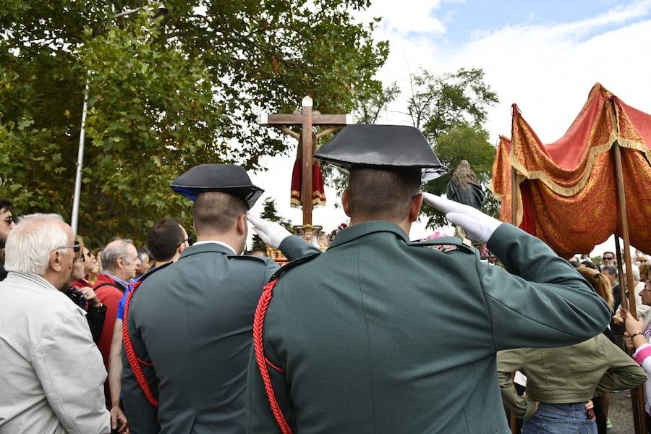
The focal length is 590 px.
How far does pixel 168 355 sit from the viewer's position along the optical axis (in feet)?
7.40

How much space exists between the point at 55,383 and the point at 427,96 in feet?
110

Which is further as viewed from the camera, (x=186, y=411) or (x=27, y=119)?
(x=27, y=119)

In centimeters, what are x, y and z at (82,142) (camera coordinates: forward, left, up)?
(988, 407, 124)

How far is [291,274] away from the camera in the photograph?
5.00 ft

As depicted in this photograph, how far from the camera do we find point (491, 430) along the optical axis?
1.40 metres

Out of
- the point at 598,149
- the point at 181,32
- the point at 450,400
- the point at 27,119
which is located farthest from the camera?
the point at 181,32

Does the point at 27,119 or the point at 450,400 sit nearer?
the point at 450,400

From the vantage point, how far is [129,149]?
394 inches

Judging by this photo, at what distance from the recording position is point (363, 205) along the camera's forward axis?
4.87ft

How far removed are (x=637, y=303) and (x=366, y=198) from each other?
22.1 feet

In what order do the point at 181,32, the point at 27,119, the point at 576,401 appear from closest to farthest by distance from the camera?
the point at 576,401
the point at 27,119
the point at 181,32

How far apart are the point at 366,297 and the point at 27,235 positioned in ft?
5.82

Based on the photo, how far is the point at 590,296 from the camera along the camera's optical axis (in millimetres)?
1400

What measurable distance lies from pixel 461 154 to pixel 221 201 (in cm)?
3057

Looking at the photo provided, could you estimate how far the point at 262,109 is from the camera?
1483 cm

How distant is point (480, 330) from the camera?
136cm

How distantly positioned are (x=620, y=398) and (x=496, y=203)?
23.3m

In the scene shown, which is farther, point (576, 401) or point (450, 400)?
point (576, 401)

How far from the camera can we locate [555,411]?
3.40 m

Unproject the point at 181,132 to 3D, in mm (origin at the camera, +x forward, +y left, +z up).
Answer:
(10281, 2509, 1465)

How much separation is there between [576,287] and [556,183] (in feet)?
9.64

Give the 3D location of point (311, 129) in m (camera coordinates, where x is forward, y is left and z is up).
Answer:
(11.02, 0.26, 1.63)
